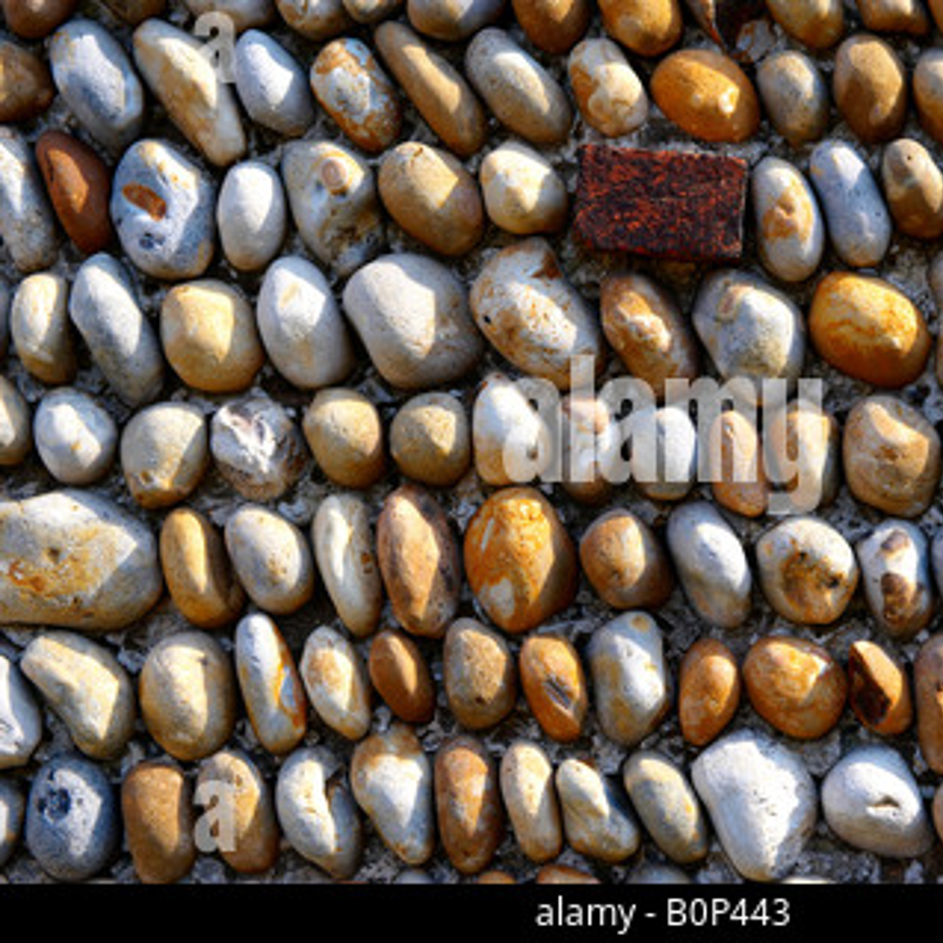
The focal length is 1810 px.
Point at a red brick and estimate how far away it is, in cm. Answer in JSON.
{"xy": [660, 205], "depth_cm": 110.1}
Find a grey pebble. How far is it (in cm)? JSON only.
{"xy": [116, 329], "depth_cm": 112.1}
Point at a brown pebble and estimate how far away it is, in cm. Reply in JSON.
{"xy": [418, 560], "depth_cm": 110.0}
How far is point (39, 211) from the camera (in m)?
1.144
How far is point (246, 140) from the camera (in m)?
1.151
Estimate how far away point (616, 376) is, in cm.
113.3
